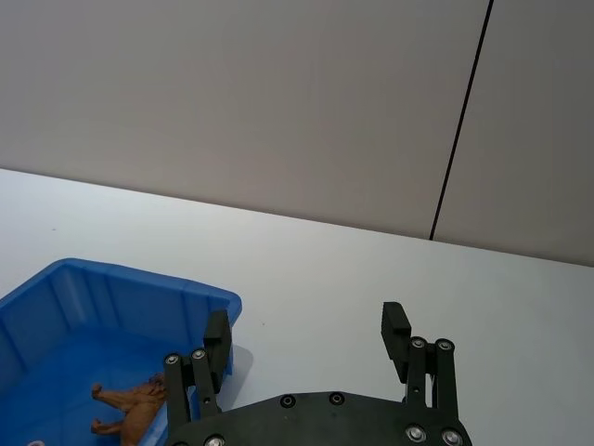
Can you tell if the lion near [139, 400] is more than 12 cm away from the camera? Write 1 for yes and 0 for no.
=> 1
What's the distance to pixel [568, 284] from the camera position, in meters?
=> 0.42
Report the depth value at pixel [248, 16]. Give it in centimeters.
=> 43
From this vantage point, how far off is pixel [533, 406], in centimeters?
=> 30
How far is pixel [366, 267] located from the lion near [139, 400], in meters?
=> 0.28
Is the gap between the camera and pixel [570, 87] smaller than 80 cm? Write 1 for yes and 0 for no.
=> 1
